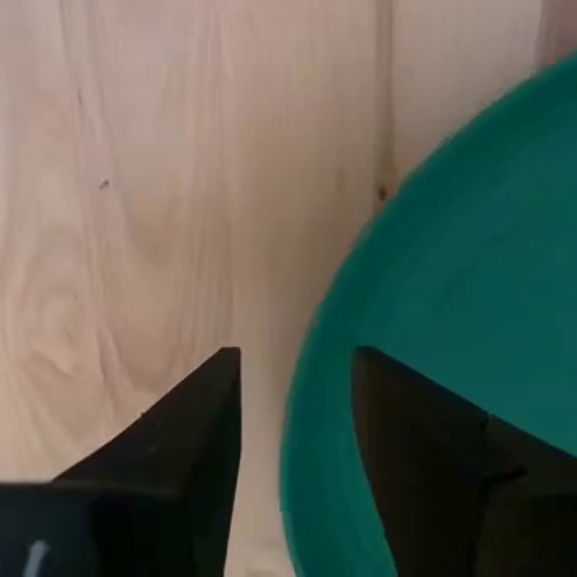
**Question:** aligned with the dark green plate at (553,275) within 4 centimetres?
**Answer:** No.

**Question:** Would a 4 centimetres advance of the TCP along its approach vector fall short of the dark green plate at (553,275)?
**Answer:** Yes.

